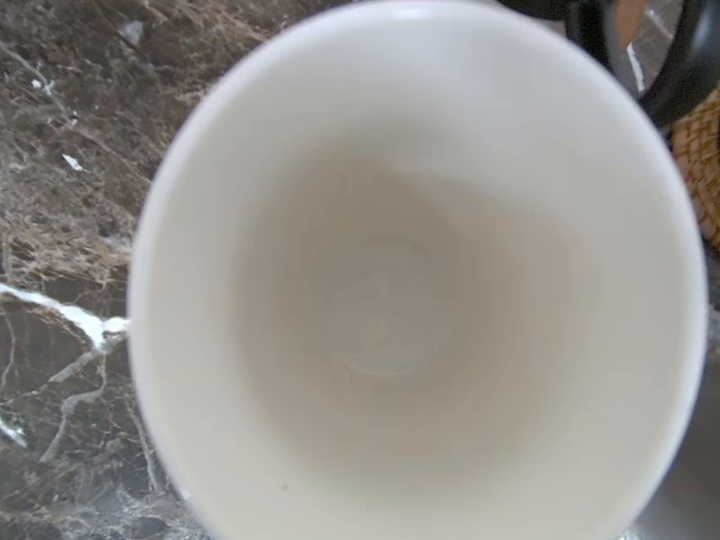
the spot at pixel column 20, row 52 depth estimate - 6.8in
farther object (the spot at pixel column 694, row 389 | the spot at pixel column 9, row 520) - The spot at pixel column 9, row 520
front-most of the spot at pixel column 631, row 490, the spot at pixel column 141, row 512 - The spot at pixel column 631, row 490
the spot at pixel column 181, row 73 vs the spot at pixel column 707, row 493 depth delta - 2.8in
